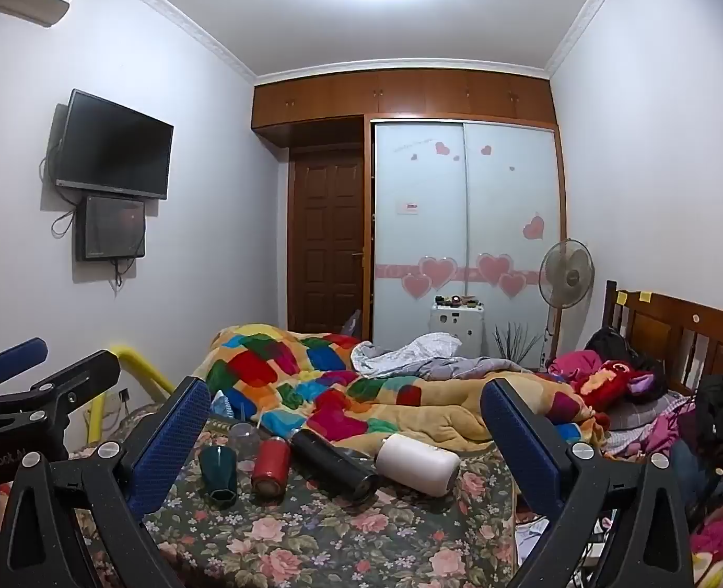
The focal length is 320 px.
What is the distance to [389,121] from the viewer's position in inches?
87.37

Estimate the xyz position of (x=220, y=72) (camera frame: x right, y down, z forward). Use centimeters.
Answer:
(-102.4, -165.0, 182.4)

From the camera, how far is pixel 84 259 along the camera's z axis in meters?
0.976

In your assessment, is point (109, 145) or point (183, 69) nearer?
point (109, 145)

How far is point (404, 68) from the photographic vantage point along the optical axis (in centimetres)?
211.6

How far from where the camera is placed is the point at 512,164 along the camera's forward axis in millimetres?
2105

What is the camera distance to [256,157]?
257.1 cm

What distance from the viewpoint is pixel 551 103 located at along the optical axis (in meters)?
1.944

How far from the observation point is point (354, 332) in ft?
9.117

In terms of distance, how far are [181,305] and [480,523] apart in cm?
189.0

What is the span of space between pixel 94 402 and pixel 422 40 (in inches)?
115.14

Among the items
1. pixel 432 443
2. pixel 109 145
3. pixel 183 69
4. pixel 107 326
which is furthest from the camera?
pixel 183 69

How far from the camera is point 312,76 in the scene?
2.235 meters

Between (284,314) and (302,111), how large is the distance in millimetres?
1962

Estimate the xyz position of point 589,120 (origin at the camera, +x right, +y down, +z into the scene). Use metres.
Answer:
(1.472, -1.086, 1.455)

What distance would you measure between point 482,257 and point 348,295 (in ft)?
4.388

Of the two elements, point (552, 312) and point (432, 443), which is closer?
point (432, 443)

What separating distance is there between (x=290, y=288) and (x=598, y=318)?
269.0 cm

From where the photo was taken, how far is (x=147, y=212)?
55.65 inches

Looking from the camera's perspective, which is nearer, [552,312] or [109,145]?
[109,145]

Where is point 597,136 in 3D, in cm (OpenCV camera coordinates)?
(144.8, -93.3, 138.9)

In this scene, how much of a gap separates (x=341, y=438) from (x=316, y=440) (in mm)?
260

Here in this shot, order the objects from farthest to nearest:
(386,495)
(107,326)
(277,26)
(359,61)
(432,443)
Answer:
(359,61)
(277,26)
(107,326)
(432,443)
(386,495)
